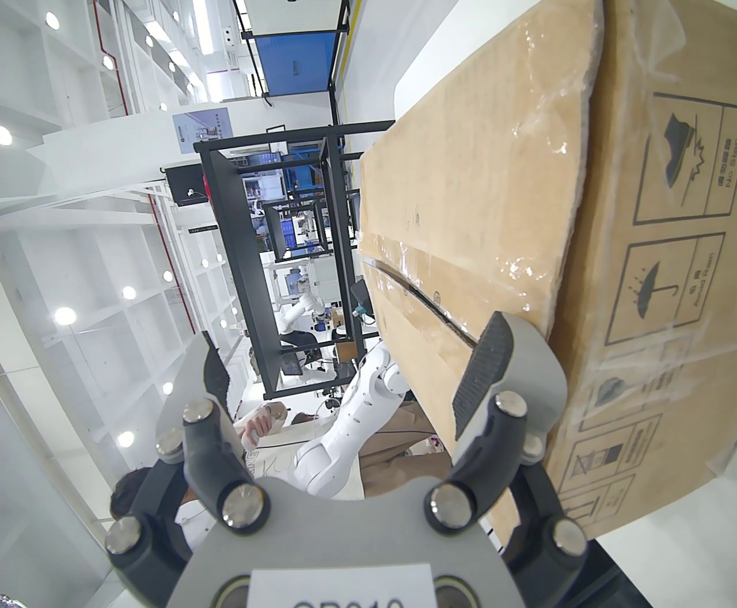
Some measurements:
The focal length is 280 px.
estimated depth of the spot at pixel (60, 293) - 307 cm
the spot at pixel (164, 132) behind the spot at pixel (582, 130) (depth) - 280 cm
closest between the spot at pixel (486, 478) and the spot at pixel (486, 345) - the spot at pixel (486, 478)
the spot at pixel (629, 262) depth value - 8 cm
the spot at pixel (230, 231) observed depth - 74 cm
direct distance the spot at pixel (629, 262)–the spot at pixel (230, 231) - 81 cm
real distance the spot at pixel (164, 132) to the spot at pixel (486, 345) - 401 cm
